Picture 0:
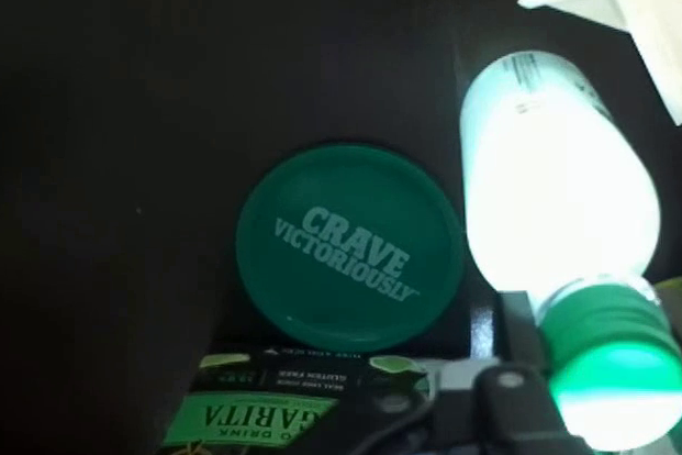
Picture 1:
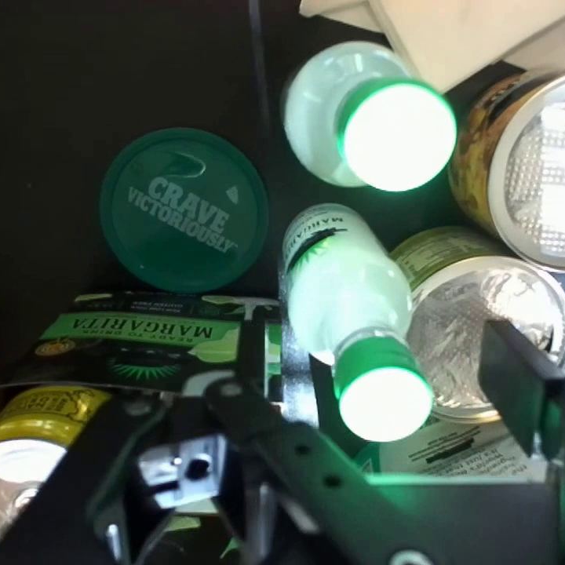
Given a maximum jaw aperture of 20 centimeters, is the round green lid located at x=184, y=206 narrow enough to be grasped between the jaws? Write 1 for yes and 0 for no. 1
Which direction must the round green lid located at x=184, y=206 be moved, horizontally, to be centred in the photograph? right
